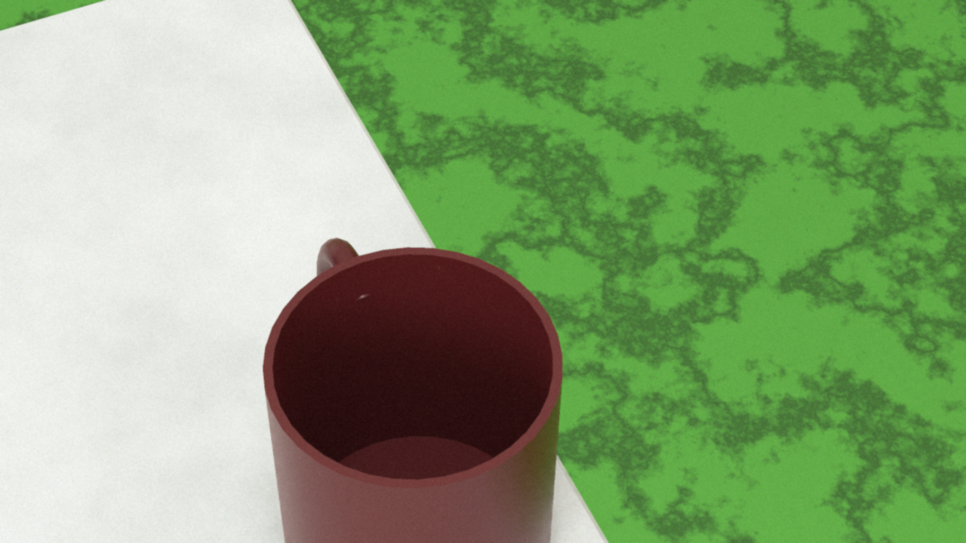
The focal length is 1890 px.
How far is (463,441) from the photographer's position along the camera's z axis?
2.233ft

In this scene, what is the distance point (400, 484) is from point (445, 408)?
0.396 ft

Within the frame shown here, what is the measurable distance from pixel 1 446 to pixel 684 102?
3.912 feet

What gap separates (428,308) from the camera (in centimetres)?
62.5

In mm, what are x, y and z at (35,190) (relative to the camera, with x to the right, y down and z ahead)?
(-181, -33, 762)

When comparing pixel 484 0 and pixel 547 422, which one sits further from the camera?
pixel 484 0

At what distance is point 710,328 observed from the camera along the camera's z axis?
1623 millimetres

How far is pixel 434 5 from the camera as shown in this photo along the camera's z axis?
1.878 meters

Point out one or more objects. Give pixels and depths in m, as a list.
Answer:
- mug (413, 402): 0.667 m

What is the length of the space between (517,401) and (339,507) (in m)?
0.095

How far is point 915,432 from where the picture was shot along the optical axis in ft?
5.107

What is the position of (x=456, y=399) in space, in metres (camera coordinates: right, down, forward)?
(-0.009, 0.045, 0.662)

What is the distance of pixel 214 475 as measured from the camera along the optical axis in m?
0.676

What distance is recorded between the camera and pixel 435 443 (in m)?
0.681

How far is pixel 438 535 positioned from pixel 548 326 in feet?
0.241

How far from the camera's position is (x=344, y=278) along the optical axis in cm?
60.3

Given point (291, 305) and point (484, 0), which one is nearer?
point (291, 305)
